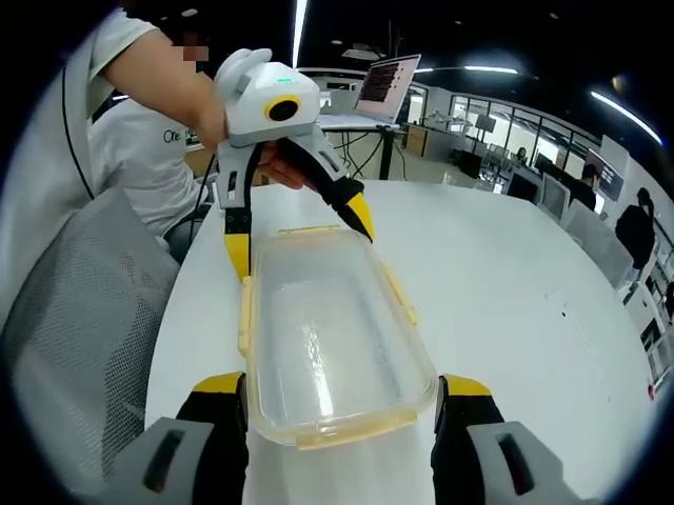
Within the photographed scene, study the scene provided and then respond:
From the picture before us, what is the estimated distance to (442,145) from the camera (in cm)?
395.0

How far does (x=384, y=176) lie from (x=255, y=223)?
0.592m

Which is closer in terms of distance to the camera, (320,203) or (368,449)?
(368,449)

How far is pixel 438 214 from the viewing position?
17.00 inches

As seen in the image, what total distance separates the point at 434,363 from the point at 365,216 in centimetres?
16.1

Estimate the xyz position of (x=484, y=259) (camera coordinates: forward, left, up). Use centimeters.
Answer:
(32.4, -25.4, 1.5)

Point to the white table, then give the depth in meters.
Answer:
(506, 274), 0.298 meters

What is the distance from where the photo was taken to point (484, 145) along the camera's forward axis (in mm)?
3702

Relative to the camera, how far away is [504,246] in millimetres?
362

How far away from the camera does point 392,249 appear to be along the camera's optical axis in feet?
1.057

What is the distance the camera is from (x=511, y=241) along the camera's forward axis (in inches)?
15.06

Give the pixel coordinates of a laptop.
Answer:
[389, 84]

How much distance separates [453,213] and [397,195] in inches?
5.39

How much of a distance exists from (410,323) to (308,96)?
190 millimetres

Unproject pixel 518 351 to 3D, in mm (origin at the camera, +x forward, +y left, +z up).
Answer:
(191, -221, -103)

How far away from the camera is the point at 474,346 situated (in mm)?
202

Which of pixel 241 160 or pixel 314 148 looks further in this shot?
pixel 314 148

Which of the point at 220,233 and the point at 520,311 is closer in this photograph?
the point at 520,311

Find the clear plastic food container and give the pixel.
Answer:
[326,342]

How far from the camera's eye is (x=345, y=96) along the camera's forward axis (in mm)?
4049
